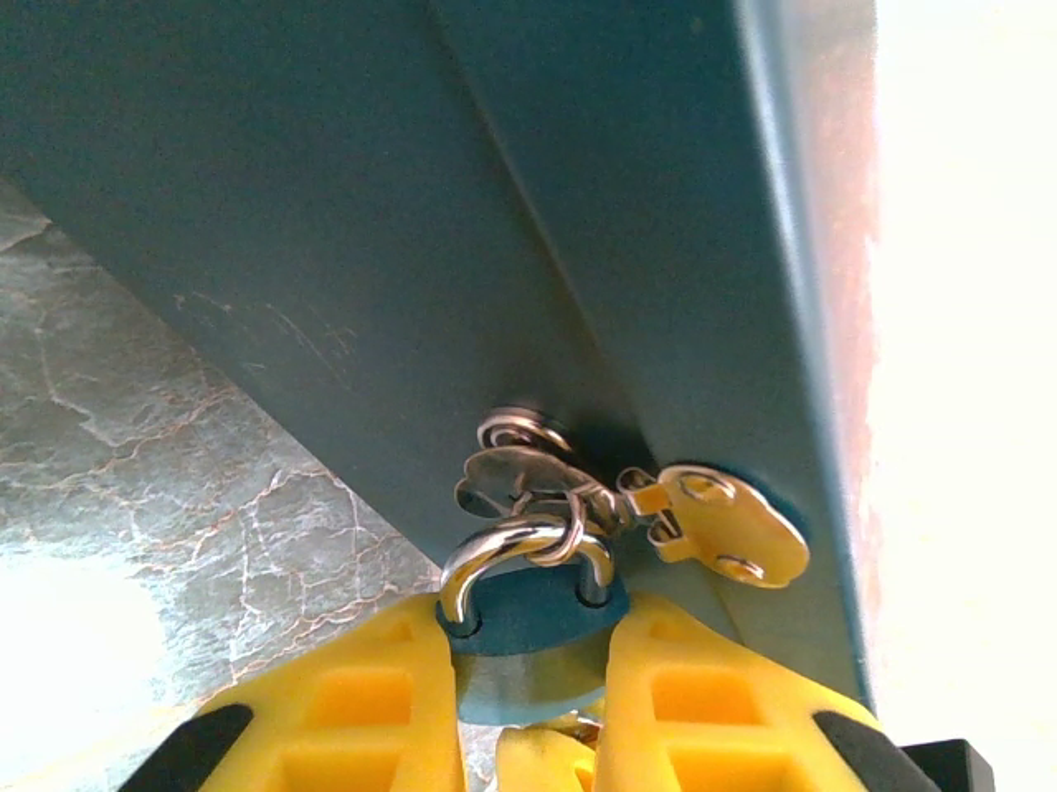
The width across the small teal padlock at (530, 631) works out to 2.3 cm.
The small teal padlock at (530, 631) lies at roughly 7.6 cm from the camera.
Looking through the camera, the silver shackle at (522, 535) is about 7.0 cm away.
